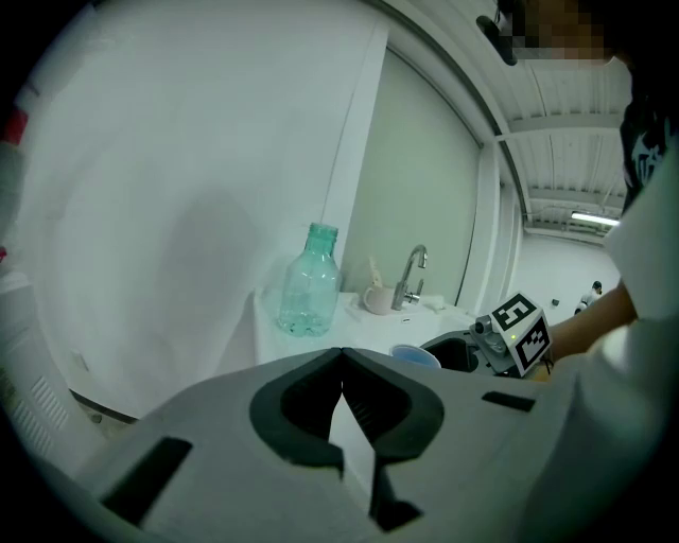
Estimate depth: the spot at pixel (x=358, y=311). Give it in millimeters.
518

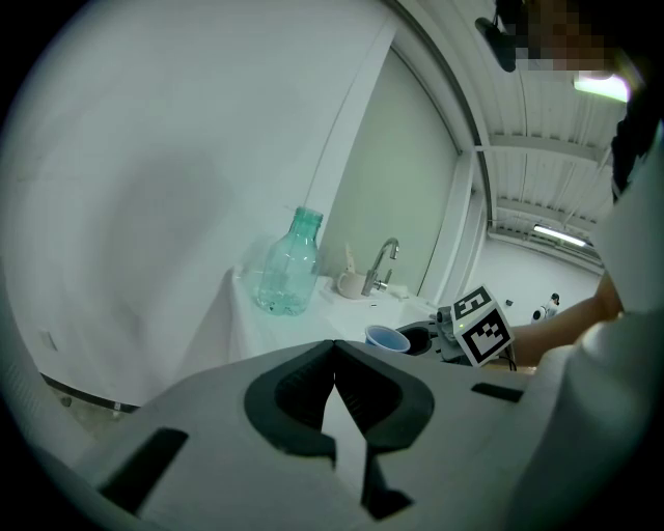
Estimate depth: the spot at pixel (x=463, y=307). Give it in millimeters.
173

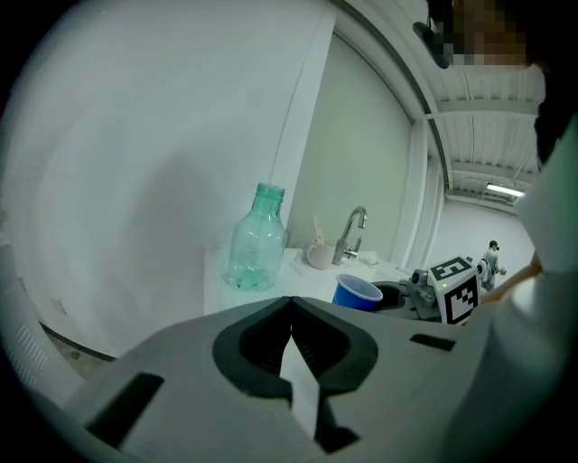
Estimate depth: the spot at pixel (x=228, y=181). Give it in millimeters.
359

